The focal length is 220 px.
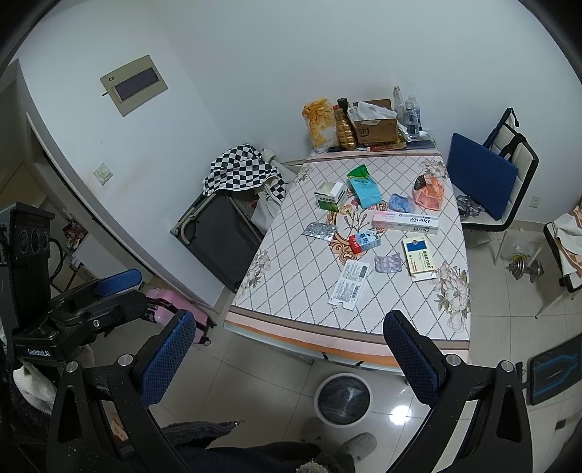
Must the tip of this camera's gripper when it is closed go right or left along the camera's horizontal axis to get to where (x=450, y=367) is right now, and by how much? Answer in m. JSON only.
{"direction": "right", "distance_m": 0.057}

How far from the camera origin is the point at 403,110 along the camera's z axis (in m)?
0.861

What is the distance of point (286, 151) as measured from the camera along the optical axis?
1.420 meters

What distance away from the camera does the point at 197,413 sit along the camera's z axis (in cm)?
110.1

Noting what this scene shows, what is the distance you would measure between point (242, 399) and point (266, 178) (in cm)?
136.0

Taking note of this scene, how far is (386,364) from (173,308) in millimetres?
1238

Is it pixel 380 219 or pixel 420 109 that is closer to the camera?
pixel 380 219

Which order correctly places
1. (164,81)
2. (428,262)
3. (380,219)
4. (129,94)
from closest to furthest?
(428,262) → (380,219) → (129,94) → (164,81)

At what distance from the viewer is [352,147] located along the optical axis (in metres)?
1.008

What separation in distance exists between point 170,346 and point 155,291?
149.4cm

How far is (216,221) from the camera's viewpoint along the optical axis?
136.6 cm

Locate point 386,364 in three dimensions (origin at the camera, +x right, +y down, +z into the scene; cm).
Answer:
(22.0, 26.0, 41.8)

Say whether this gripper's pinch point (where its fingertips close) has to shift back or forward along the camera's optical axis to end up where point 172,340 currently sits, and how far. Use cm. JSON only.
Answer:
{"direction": "back", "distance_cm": 4.4}

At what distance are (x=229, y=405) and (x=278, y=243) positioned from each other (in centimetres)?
108.0

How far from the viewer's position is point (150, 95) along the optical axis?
3.042 ft

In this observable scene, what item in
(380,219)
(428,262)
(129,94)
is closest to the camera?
(428,262)

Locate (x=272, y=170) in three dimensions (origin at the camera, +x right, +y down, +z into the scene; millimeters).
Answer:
(-100, -503, 1403)

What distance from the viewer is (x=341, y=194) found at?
76.5 cm

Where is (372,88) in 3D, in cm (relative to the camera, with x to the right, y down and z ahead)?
(43.2, -81.3, 88.0)

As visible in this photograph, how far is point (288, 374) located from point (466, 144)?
161.0 centimetres

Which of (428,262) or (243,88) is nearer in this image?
(428,262)

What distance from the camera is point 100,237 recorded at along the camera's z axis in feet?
5.794

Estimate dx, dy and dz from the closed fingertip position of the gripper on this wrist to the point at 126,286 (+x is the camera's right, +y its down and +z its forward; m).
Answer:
(-0.173, 0.005, 0.063)

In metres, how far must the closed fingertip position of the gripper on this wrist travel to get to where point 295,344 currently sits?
0.457

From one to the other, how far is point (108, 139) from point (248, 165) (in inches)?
35.93

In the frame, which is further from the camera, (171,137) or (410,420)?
(171,137)

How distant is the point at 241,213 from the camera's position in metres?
1.482
